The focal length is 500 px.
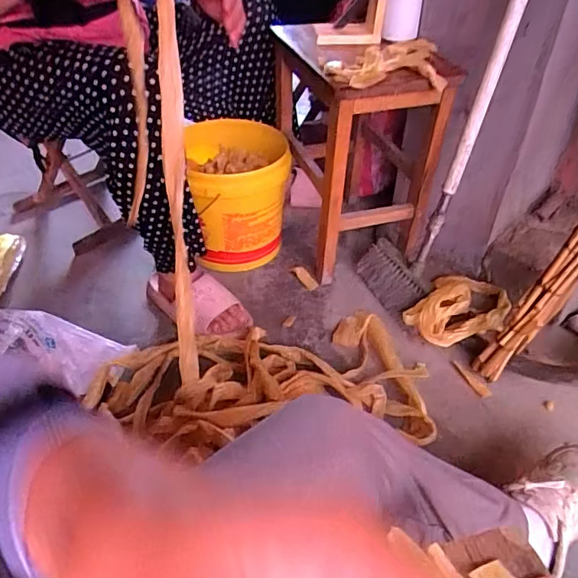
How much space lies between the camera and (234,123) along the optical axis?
42.47 inches

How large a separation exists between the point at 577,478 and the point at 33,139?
0.989m

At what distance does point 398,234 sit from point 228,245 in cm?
38.6

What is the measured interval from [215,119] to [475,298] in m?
0.673

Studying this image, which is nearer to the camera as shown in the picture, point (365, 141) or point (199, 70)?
point (199, 70)

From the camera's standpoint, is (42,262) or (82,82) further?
(42,262)

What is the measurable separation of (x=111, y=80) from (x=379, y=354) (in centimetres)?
61.7

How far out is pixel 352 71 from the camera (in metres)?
0.772

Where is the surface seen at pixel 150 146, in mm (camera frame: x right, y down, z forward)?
(-202, -208, 723)

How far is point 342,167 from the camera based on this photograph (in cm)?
87.9

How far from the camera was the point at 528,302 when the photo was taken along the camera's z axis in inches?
30.17

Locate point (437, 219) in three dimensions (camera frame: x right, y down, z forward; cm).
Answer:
(27.2, -12.7, 90.6)

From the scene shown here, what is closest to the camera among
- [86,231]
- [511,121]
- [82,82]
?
[82,82]

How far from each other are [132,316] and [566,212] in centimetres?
91.7

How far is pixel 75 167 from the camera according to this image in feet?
3.676

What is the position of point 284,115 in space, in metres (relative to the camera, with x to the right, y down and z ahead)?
(-0.009, -0.390, 1.116)

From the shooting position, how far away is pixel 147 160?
0.742 metres

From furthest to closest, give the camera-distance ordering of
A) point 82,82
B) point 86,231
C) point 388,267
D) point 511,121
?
point 86,231 > point 388,267 > point 511,121 > point 82,82

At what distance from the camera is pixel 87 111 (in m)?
0.743

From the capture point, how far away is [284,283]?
106.1 centimetres

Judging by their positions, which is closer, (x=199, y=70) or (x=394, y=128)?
(x=199, y=70)

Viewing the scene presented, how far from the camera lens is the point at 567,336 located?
94.1 centimetres

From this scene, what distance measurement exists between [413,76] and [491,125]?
209 mm
